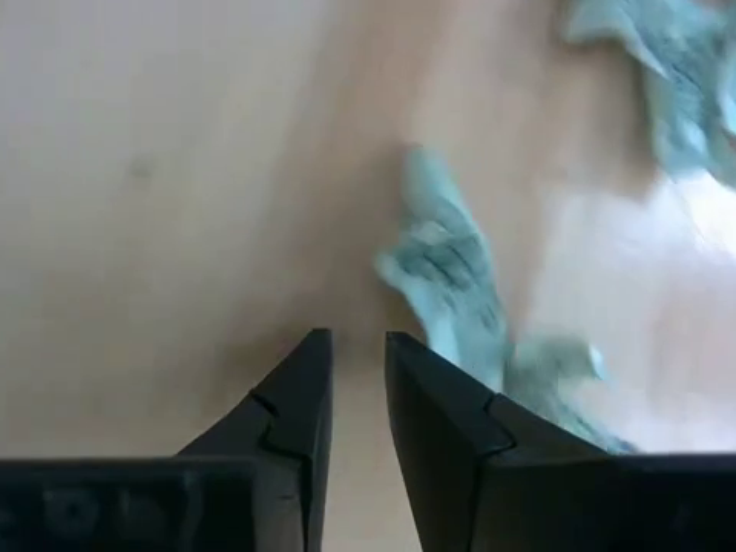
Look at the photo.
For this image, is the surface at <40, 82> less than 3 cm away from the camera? no
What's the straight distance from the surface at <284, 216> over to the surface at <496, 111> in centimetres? About 5.5 cm.
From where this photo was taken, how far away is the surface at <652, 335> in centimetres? Depth: 13.3 cm.
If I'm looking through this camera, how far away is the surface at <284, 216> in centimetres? That's 9.5 cm.
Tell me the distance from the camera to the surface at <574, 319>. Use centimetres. It's roughly 12.2 cm from the lens.
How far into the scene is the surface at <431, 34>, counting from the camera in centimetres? It's about 10.9 cm away.
